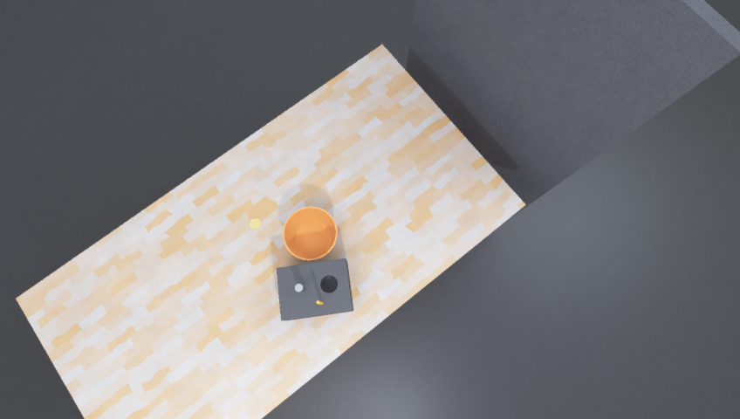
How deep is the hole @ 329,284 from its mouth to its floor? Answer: ~3.0 centimeters
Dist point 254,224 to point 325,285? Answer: ~21.1 centimeters
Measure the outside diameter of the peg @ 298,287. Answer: ~1.5 centimeters
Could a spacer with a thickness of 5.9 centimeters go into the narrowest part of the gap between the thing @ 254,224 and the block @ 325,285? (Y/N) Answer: Y
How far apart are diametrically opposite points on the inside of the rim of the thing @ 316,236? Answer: ~10.3 centimeters
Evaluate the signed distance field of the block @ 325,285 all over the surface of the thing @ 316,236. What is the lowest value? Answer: ~0.7 centimeters
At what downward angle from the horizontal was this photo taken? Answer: ~76 deg
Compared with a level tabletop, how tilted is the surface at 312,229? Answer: ~0 deg
